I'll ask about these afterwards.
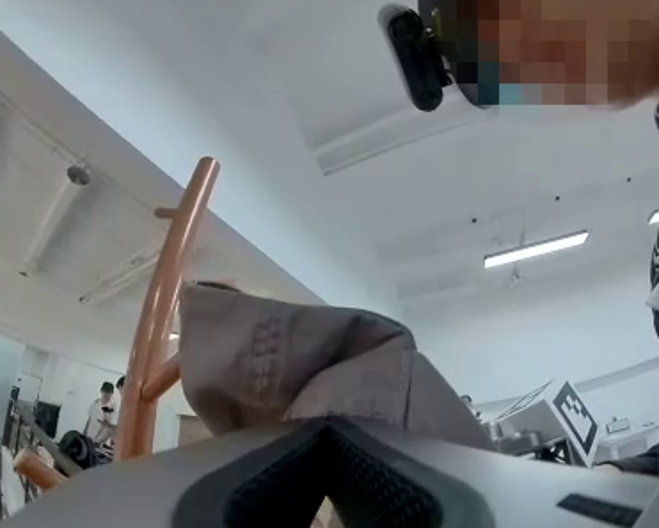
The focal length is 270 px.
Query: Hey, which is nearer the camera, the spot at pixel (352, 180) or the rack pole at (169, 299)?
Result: the rack pole at (169, 299)
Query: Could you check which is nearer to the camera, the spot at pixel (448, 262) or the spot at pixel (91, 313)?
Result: the spot at pixel (448, 262)
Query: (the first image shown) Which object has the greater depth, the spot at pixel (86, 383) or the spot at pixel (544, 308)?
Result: the spot at pixel (86, 383)
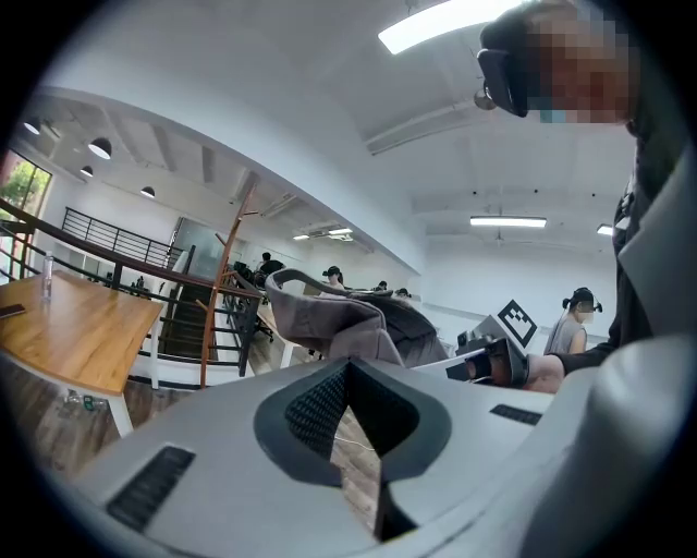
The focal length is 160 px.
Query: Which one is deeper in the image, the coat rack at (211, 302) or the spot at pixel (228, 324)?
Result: the spot at pixel (228, 324)
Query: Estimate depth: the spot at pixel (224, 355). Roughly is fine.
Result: 1.8 meters
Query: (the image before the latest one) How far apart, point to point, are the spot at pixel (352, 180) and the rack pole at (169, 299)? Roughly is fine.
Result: 2.5 meters
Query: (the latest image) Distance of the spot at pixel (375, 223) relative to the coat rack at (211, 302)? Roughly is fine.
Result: 2.2 meters
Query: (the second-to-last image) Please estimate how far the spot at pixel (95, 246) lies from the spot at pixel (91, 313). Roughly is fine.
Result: 2.3 meters
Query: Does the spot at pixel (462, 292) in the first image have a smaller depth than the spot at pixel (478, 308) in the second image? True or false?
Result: false
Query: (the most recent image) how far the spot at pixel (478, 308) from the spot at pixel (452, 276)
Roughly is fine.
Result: 0.9 meters
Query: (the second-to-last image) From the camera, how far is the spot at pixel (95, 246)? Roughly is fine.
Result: 3.2 meters
